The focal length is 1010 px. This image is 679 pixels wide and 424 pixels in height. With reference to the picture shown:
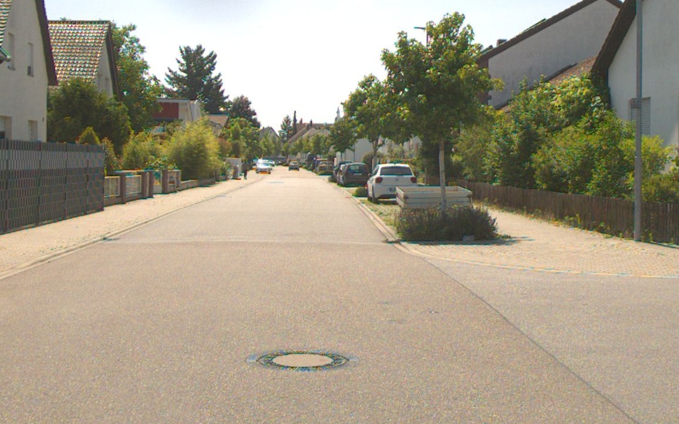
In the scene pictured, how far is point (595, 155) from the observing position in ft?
83.9

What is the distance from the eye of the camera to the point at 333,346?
8.66 metres

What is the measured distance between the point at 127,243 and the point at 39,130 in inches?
738

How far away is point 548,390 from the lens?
6.98 meters

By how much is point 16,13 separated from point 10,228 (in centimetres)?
1486

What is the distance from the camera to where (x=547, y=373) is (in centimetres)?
765

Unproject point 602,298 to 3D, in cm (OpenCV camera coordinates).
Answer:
(308, 97, 1183)

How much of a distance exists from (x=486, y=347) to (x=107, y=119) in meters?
39.6

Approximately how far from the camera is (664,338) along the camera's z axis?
358 inches

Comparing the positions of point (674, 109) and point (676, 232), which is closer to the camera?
point (676, 232)

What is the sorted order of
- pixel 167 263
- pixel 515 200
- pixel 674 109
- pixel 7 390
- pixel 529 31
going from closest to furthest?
pixel 7 390
pixel 167 263
pixel 674 109
pixel 515 200
pixel 529 31

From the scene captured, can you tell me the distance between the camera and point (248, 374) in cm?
755

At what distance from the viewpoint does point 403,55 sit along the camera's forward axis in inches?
847

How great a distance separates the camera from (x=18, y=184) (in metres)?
22.3

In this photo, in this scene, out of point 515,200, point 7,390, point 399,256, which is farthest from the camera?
point 515,200

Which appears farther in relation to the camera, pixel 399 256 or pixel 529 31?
pixel 529 31

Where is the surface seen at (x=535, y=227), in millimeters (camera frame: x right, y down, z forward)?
(4873, 361, 25027)

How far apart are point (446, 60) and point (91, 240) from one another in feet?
27.0

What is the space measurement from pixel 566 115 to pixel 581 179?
669 cm

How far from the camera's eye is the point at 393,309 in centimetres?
1076

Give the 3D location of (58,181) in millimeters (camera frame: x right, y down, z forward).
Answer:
(-7036, -734, 25803)

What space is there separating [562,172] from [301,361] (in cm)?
1996

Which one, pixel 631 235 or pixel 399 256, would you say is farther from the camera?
pixel 631 235
